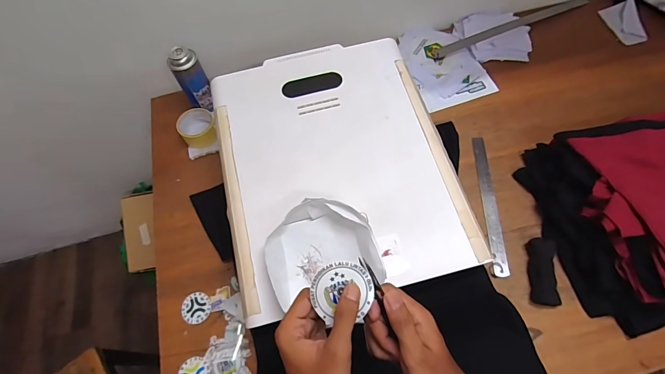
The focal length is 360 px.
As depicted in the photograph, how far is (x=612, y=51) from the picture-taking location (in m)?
0.959

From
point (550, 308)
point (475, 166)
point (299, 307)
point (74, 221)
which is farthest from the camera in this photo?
point (74, 221)

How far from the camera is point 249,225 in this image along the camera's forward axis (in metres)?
0.606

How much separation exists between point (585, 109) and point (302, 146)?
70.4 centimetres

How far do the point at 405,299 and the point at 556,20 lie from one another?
1.018 meters

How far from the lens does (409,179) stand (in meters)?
0.629

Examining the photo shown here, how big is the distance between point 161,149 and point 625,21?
1.268 meters

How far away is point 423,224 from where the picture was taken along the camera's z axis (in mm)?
595

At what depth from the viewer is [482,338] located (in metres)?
0.631

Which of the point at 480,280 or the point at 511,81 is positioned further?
the point at 511,81

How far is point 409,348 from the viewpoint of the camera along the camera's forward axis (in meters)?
0.342

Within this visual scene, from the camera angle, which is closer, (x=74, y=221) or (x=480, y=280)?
(x=480, y=280)

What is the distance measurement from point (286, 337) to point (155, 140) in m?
0.717

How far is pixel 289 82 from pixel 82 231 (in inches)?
62.52

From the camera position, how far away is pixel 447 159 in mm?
650

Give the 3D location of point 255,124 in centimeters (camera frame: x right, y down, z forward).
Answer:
(-14.9, -12.0, 69.1)

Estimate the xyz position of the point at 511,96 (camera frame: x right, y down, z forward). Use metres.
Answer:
(0.442, -0.224, 0.885)

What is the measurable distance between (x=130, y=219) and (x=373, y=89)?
0.997 metres

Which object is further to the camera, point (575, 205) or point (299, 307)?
point (575, 205)

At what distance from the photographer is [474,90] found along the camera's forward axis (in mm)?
906

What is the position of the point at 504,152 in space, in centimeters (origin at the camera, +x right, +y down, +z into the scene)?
(39.5, -7.9, 82.4)

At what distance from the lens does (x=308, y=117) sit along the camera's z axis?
0.698 metres

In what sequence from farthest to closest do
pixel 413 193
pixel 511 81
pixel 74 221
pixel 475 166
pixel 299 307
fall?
pixel 74 221 > pixel 511 81 > pixel 475 166 > pixel 413 193 > pixel 299 307
